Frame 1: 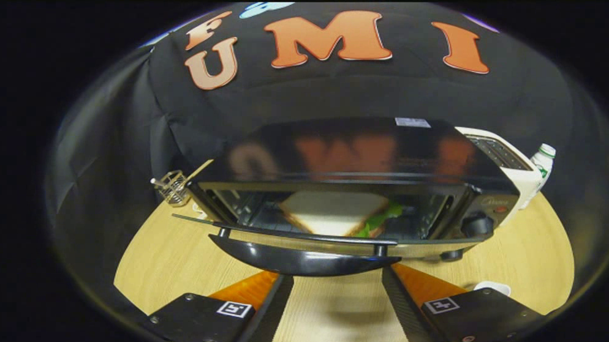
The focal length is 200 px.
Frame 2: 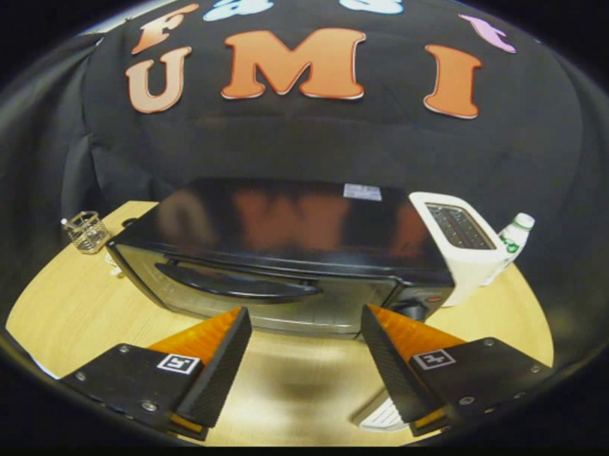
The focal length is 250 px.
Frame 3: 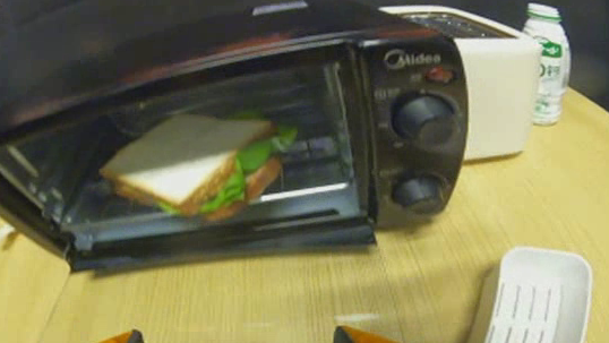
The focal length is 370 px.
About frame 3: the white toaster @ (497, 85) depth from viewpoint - 28.5 centimetres
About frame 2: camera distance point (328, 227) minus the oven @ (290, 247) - 3.7 centimetres
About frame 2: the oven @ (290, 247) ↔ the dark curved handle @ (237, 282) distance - 6.5 centimetres
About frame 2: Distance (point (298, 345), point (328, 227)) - 20.4 centimetres
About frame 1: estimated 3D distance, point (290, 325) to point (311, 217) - 19.4 centimetres
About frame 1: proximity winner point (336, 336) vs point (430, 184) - point (430, 184)
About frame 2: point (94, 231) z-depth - 54.9 centimetres
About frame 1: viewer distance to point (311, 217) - 27.2 centimetres
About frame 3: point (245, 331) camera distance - 25.4 centimetres
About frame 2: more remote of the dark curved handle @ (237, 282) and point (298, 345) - point (298, 345)
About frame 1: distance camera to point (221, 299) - 8.1 centimetres
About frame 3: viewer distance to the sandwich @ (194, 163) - 27.7 centimetres
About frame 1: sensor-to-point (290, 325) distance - 20.5 centimetres
